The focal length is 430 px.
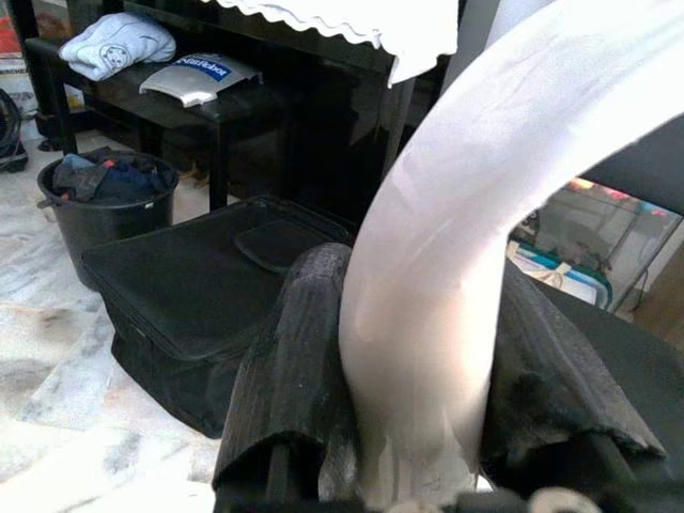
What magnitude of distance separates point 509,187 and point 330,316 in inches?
1.35

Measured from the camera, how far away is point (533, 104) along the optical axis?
0.067 m

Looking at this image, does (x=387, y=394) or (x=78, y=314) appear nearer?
(x=387, y=394)

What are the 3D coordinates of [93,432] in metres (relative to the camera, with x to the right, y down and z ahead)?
(-0.429, 0.316, 0.745)

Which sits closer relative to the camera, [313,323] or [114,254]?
[313,323]

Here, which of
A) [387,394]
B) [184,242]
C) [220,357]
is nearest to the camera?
[387,394]

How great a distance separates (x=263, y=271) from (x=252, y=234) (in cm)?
12.5

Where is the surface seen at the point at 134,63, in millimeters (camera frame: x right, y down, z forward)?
(-485, -433, 1009)

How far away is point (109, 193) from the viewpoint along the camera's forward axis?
2.926 feet

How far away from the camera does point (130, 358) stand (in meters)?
0.802

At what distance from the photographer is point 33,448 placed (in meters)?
0.714

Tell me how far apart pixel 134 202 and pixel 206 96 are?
0.266 m

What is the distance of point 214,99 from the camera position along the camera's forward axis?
2.937ft

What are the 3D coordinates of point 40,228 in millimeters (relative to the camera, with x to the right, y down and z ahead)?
(-800, -56, 1145)

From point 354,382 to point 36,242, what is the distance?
129.3 cm

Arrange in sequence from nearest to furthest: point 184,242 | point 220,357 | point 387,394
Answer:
point 387,394 → point 220,357 → point 184,242

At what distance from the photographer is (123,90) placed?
92.8 cm

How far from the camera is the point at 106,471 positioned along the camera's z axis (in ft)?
2.295

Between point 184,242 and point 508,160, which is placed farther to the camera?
point 184,242

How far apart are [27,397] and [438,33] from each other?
97.4 cm

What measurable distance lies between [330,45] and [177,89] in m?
0.333

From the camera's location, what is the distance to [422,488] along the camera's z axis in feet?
0.206

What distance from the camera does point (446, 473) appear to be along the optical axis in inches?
2.47
